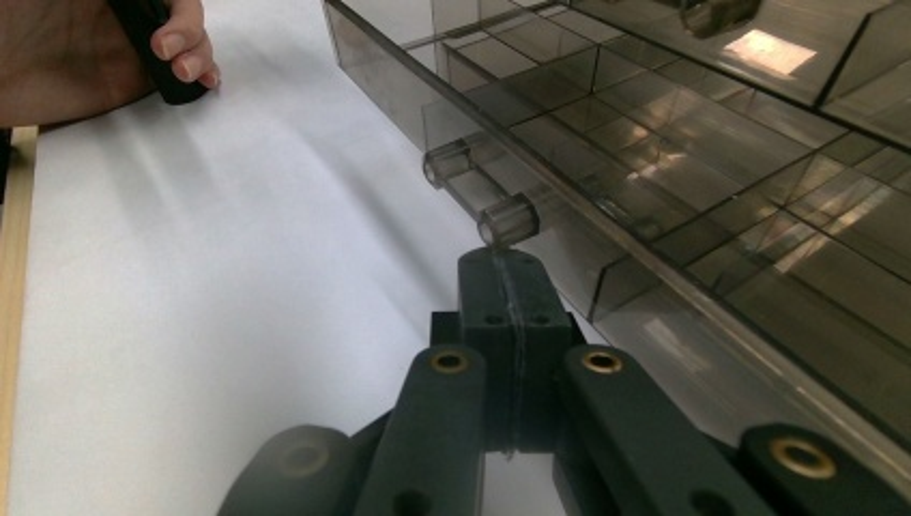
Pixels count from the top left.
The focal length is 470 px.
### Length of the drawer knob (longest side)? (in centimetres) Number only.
1.3

